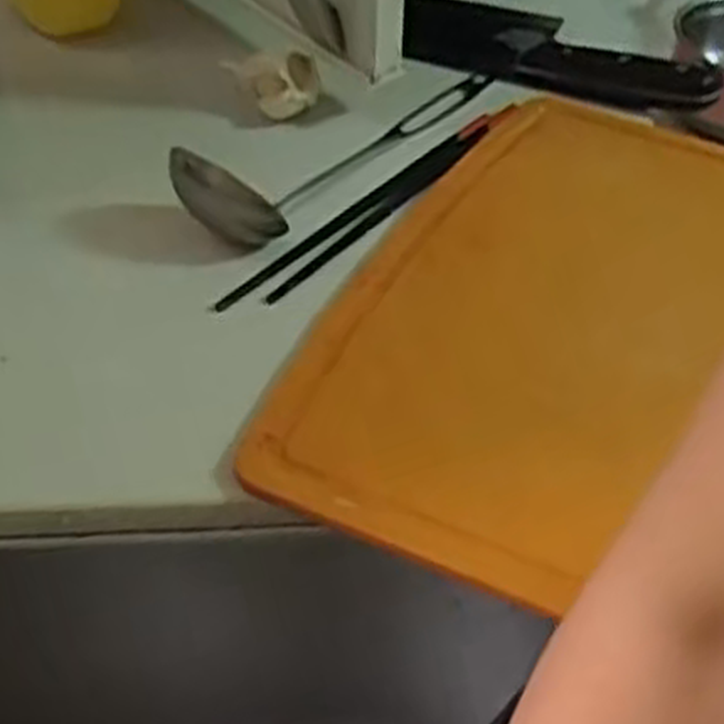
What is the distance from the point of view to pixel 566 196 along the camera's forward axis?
645 mm

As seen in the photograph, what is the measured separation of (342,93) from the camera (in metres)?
0.71

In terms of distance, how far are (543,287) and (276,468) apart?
7.02 inches

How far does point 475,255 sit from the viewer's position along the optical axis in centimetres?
60.7

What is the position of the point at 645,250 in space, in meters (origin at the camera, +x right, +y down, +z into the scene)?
(0.147, -0.057, 0.585)

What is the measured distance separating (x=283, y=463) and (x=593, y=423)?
0.456 feet

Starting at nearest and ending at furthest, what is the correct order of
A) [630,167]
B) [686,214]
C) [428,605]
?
[428,605]
[686,214]
[630,167]

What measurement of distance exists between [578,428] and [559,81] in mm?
334

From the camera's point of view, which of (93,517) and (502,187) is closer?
(93,517)

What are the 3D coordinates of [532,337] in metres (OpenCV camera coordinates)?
(0.083, -0.011, 0.541)

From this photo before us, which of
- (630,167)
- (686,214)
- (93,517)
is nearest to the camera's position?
(93,517)

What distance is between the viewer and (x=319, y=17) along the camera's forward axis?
0.77 m

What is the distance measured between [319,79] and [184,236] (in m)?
0.16

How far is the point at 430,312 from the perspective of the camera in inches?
22.20

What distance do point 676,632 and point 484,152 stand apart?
0.44 m

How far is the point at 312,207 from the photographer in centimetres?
65.3

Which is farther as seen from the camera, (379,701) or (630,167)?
(630,167)

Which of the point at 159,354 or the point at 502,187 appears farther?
the point at 502,187

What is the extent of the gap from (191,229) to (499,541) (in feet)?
0.87

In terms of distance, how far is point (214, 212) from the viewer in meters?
0.60

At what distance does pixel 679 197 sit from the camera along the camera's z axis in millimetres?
625

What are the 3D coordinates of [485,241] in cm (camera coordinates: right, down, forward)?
(6.8, -6.5, 62.0)

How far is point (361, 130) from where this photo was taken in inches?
28.29
